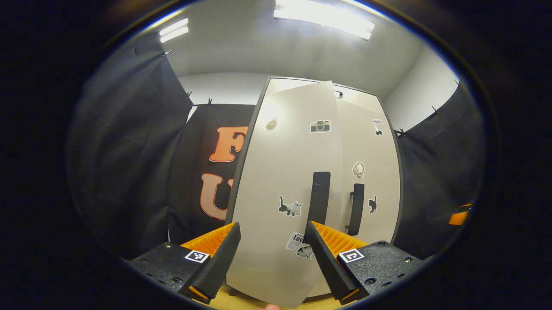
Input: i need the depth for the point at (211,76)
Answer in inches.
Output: 59.3 in
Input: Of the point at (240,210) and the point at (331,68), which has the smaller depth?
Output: the point at (240,210)
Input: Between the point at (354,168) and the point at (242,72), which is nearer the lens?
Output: the point at (354,168)
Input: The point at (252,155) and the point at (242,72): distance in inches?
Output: 72.2 in
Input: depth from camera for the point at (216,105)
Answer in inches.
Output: 44.6 in
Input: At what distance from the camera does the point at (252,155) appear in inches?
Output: 15.2 in
